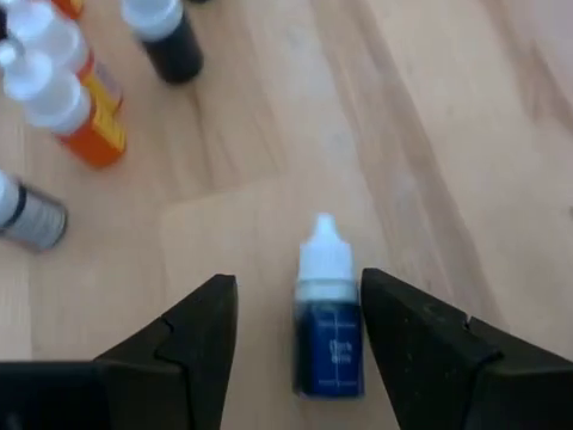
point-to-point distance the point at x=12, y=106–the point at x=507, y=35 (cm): 18.7
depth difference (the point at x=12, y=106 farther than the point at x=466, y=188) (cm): 2.1
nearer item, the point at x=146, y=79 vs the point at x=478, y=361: point at x=478, y=361
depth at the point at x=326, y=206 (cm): 12.4
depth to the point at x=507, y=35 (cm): 14.0
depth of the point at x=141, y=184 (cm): 13.1
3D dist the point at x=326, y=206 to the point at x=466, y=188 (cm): 4.4
